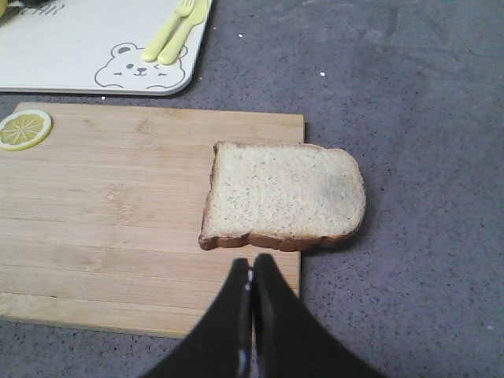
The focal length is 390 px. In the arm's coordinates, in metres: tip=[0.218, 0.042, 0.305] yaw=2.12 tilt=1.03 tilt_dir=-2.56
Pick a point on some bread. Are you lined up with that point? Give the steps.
Bread: at (283, 192)
Where the gripper would land if lowered straight down: below the picture
Gap right in the picture: about 0.015 m
Gap up in the picture: about 0.157 m
Picture right, in the arm's axes = (cos(yaw), sin(yaw)) = (cos(2.12), sin(2.12)) = (-0.522, 0.853)
Picture up, in the arm's axes = (-sin(yaw), cos(yaw)) = (-0.853, -0.522)
Move = gap right * picture right + gap up * picture up = 0.015 * (-0.522, 0.853) + 0.157 * (-0.853, -0.522) = (-0.142, -0.069) m
Target = tip + move = (0.218, 0.042) + (-0.142, -0.069) = (0.076, -0.027) m
Distance to move = sqrt((-0.142)^2 + (-0.069)^2) = 0.158 m
Lined up (within 0.02 m)? 0.158 >= 0.02, so no
